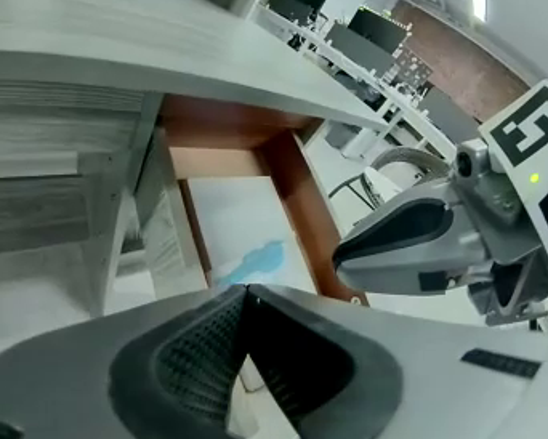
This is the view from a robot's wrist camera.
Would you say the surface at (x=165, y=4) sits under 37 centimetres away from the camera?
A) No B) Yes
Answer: B)
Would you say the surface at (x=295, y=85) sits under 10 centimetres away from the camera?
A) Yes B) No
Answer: B)
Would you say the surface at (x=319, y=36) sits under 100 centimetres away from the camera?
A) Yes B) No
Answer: B)
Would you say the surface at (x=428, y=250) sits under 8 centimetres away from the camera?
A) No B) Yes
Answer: A)
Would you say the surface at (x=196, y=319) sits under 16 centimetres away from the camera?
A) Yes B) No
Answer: A)
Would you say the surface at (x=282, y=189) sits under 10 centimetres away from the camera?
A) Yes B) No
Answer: B)
